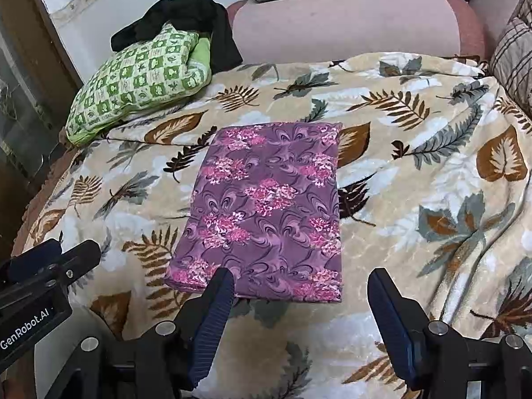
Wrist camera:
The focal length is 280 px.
The distance between the lens and the cloth is 361 millimeters.
The width of the cloth is 217 millimeters.
